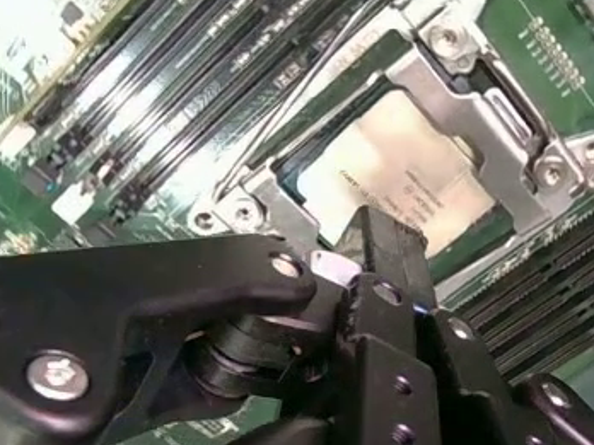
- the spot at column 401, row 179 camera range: 0.180 meters
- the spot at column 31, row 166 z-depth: 0.173 meters
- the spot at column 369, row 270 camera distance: 0.141 meters
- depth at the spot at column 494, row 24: 0.171 meters
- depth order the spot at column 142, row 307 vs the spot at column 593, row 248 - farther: The spot at column 593, row 248
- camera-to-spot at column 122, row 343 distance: 0.082 meters
